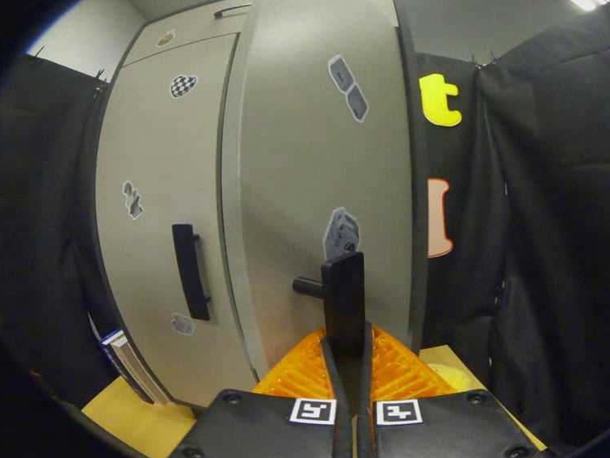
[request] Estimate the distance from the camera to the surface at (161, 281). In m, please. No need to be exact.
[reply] 0.35m
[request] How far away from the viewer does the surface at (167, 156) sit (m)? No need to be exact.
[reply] 0.33m
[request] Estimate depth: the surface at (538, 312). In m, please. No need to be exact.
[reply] 0.62m
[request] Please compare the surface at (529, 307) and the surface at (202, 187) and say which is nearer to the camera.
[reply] The surface at (202, 187)
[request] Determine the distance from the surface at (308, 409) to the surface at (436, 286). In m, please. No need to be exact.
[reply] 0.97m
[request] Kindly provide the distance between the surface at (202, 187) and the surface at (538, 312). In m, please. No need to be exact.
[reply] 1.11m
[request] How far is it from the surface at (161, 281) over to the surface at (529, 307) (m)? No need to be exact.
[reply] 1.14m
